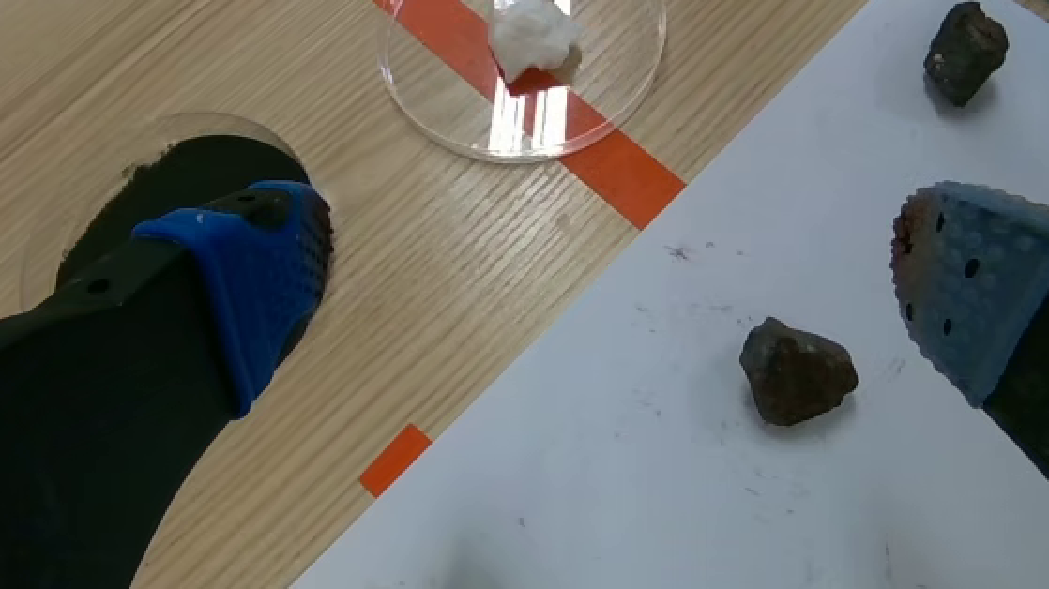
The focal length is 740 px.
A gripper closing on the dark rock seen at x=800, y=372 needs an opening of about 0.023 meters.
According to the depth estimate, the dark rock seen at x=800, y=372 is 0.172 meters from the camera.
